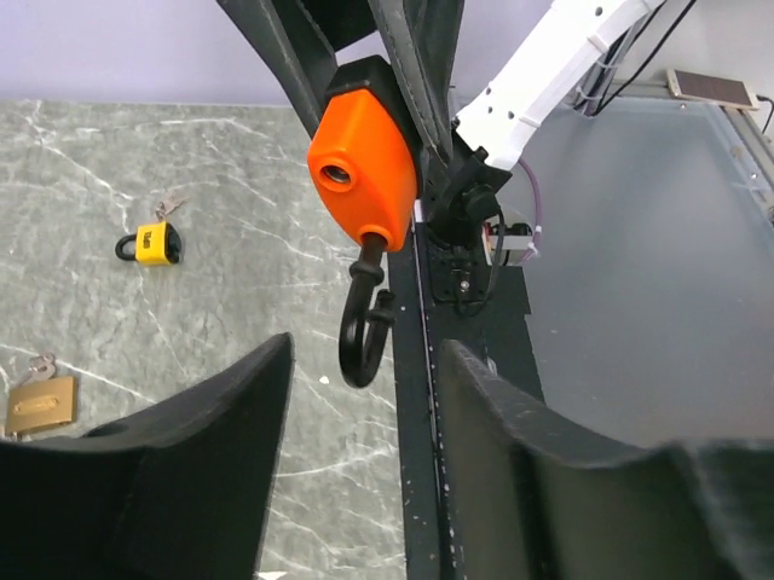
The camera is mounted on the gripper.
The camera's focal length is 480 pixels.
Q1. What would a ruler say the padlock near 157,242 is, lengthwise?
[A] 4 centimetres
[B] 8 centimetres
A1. [B] 8 centimetres

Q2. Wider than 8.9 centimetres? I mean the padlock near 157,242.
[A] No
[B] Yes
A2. [A] No

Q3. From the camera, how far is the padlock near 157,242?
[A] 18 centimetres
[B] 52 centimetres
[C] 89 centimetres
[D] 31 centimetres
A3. [B] 52 centimetres

